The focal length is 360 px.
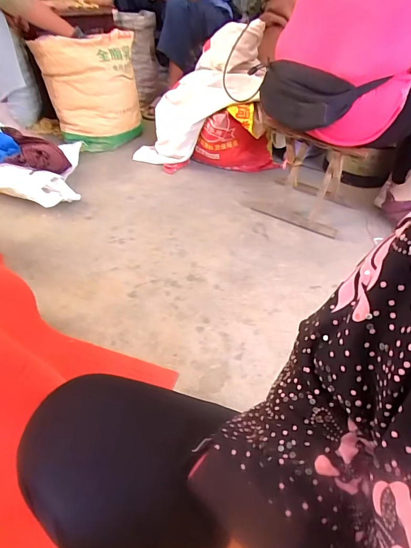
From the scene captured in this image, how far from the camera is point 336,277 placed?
101.1cm

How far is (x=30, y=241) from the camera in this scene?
1.018m

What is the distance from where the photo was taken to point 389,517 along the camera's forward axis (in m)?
0.173

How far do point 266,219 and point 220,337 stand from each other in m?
0.515

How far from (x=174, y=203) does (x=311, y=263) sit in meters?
0.513

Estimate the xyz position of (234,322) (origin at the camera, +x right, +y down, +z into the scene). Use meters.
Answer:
(0.071, 0.120, 0.885)

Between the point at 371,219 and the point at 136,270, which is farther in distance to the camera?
the point at 371,219

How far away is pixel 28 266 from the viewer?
96.3 centimetres

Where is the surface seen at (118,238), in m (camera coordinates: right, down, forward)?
(-0.265, -0.109, 1.095)

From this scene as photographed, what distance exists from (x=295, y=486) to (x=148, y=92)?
1923mm

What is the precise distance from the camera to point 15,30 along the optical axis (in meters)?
1.314

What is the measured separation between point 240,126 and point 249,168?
0.619ft

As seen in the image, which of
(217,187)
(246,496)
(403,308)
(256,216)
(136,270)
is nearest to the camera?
(403,308)

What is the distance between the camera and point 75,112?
1.379 meters

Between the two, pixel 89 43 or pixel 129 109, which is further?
pixel 129 109

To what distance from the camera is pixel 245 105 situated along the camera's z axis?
1.236 m

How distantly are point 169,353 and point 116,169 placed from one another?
0.877 meters

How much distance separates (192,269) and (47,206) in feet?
1.692

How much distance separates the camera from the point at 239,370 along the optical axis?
0.790 metres

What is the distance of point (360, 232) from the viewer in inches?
45.51

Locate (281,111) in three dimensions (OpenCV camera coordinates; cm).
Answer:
(19.5, -41.5, 92.1)

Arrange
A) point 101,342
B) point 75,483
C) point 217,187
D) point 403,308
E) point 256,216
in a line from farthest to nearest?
point 217,187 > point 256,216 > point 101,342 > point 75,483 > point 403,308
